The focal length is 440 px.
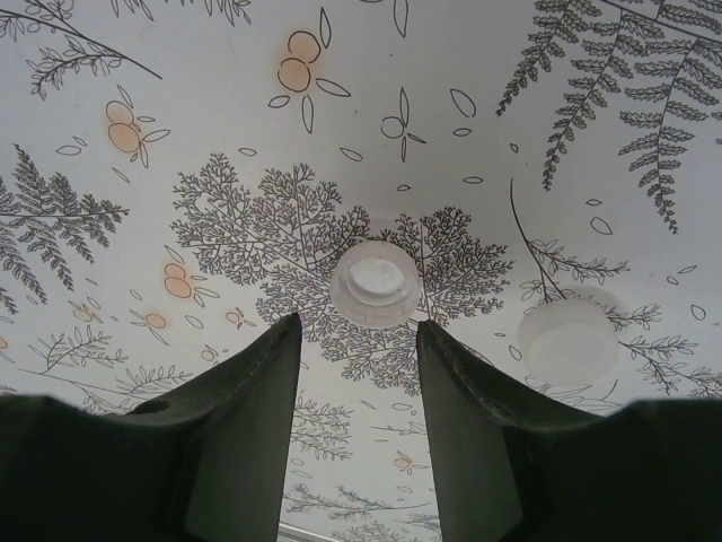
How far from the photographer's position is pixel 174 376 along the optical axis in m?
0.207

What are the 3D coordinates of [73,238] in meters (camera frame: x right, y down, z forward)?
(-0.111, -0.012, 0.168)

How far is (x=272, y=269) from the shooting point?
165 mm

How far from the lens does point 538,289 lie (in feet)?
0.510

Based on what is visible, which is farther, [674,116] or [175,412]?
[674,116]

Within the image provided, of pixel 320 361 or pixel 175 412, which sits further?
pixel 320 361

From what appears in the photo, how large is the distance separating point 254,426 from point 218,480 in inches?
0.79

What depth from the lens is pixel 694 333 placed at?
158 mm

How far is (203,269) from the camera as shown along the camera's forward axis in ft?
0.554

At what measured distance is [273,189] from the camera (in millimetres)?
146

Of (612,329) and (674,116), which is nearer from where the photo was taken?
(674,116)

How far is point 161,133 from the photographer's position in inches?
5.51

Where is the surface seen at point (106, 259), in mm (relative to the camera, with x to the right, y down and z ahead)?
(-100, -4, 172)

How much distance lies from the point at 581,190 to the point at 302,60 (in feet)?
0.296

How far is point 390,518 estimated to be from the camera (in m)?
0.256

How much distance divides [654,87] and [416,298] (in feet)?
0.303

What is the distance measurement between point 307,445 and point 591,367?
0.140m

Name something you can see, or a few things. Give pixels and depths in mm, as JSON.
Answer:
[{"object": "cap", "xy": [375, 280], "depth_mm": 157}]
